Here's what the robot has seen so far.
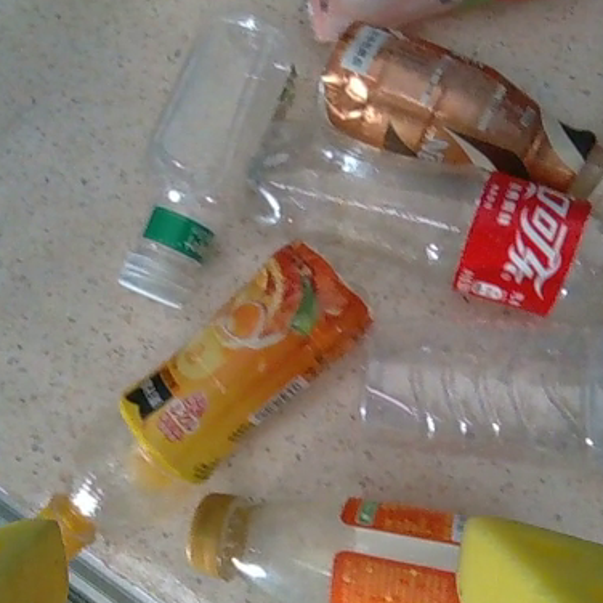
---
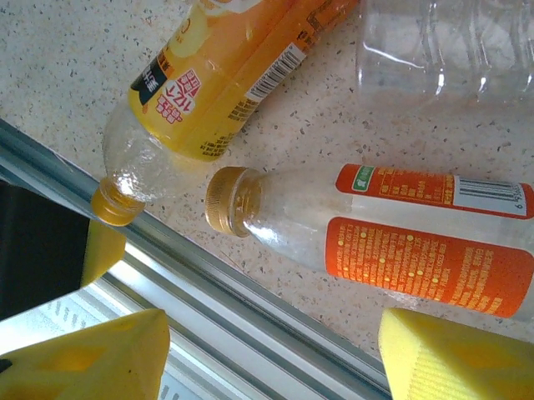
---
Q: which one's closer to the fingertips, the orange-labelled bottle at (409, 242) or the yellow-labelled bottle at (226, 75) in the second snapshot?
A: the orange-labelled bottle
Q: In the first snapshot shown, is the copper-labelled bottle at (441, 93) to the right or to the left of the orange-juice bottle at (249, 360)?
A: right
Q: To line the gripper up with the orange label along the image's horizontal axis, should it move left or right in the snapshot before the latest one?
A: right
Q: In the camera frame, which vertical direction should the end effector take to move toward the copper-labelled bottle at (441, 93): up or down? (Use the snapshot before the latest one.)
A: up
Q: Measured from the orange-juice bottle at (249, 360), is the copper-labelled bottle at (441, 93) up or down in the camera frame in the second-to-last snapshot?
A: up
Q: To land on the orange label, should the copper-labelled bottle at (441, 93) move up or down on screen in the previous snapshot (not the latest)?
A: down
